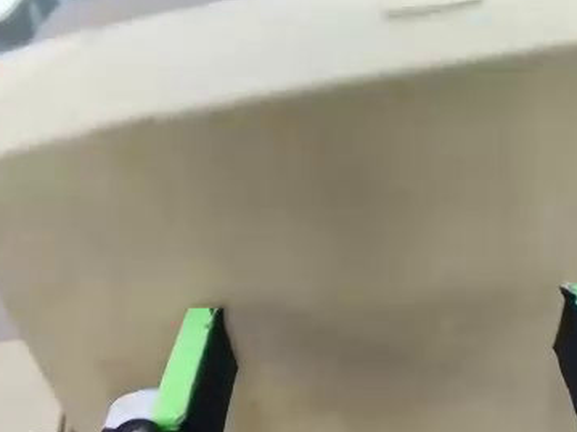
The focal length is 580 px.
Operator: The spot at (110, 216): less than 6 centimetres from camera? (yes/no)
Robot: no
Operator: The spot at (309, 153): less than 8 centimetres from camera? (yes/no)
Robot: no
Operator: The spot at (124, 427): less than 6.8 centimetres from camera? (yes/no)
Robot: no
